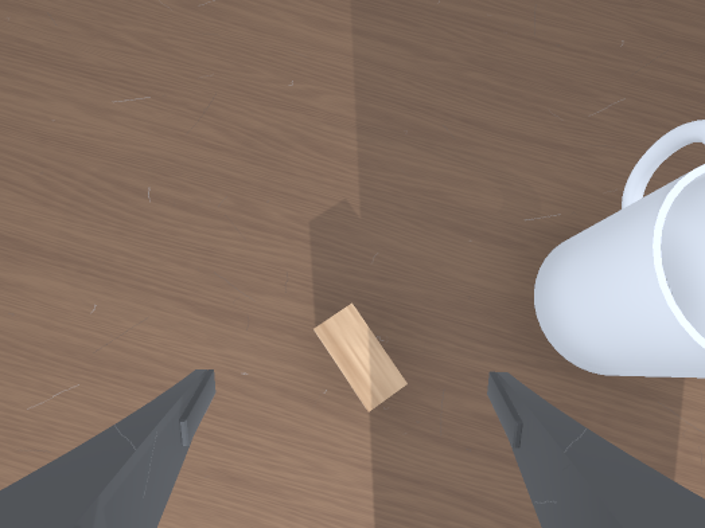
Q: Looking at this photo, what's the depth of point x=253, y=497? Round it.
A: About 26cm
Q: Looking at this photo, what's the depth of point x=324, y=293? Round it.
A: About 28cm
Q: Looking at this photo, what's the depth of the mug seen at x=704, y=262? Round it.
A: About 26cm
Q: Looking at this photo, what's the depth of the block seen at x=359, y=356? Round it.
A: About 25cm
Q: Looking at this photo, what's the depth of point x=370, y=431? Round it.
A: About 27cm
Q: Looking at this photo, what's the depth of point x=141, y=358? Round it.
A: About 27cm
